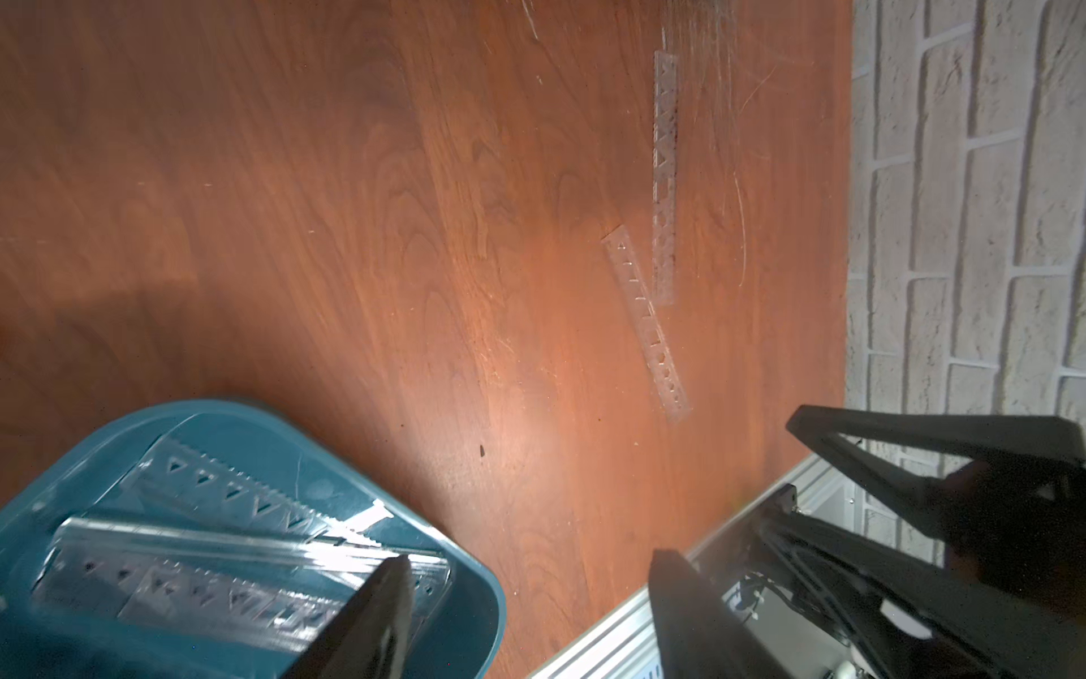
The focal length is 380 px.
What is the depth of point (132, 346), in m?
0.199
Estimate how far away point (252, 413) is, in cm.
17.5
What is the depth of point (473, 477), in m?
0.305
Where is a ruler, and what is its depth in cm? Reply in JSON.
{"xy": [616, 244], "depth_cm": 34.4}
